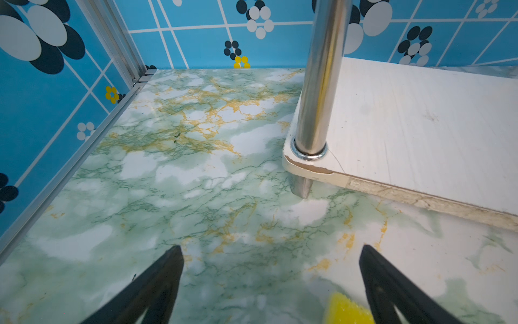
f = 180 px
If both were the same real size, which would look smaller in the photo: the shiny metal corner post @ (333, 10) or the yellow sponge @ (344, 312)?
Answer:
the yellow sponge
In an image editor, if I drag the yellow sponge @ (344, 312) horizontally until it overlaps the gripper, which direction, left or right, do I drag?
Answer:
left
